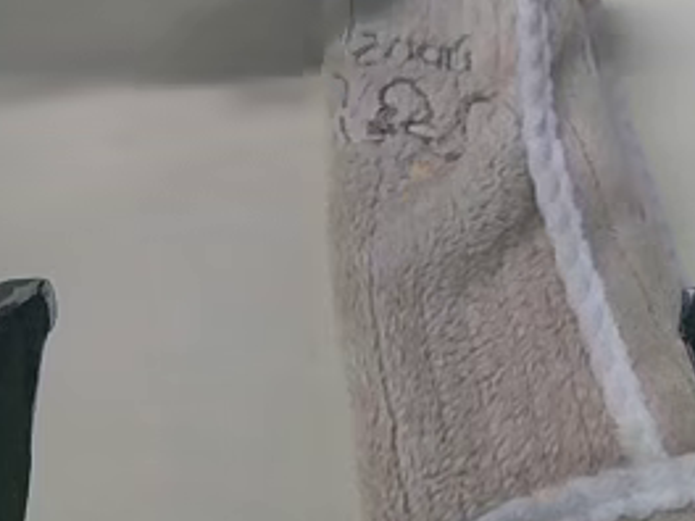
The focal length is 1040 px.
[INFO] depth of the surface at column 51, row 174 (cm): 28.1
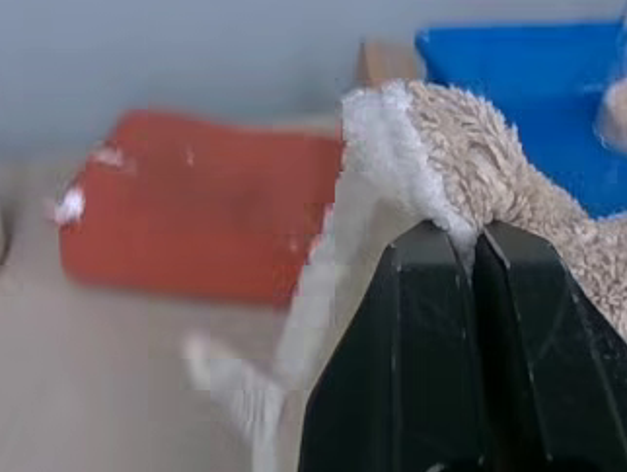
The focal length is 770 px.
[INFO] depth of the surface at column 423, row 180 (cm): 9.9
